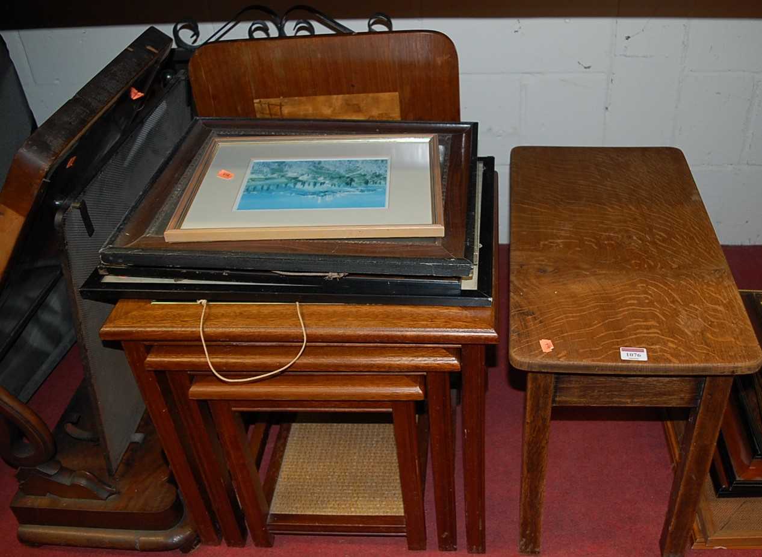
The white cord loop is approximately 0.14 m in width.
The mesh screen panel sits 1.72 m from the camera.
